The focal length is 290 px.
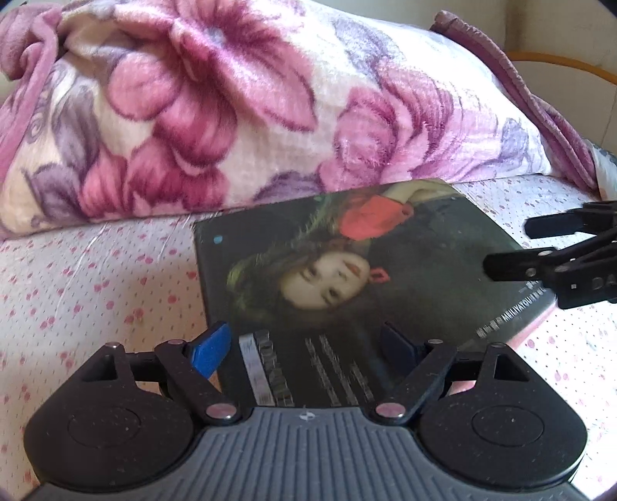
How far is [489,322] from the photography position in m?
0.16

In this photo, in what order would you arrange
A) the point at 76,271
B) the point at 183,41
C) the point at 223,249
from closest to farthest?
1. the point at 223,249
2. the point at 183,41
3. the point at 76,271

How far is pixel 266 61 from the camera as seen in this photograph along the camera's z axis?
34.3 cm

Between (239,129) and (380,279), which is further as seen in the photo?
(239,129)

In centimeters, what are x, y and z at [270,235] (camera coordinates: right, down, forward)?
(-2.7, -1.6, 21.9)

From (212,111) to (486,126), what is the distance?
486 mm

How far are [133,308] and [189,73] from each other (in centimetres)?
33.1

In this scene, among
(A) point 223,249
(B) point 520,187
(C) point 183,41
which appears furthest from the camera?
(B) point 520,187

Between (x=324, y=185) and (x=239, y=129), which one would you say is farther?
(x=324, y=185)

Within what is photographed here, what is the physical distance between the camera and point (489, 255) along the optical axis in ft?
0.50

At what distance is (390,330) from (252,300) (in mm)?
89

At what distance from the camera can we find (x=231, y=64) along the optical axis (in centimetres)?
32.5

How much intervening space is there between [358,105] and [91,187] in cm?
43.1

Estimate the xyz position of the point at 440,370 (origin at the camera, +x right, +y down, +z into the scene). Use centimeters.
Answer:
(4.1, 3.4, 7.5)

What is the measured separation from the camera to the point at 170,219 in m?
0.45

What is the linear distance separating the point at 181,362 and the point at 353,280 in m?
0.12

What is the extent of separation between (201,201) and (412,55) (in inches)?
17.73

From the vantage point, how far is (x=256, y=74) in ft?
1.13

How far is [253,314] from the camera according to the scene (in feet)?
0.56

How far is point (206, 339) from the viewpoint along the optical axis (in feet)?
0.36

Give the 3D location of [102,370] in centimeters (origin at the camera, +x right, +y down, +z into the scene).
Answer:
(-6.6, 3.7, 7.1)

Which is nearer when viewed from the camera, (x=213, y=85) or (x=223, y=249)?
(x=223, y=249)

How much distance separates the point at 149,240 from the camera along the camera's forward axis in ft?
1.29
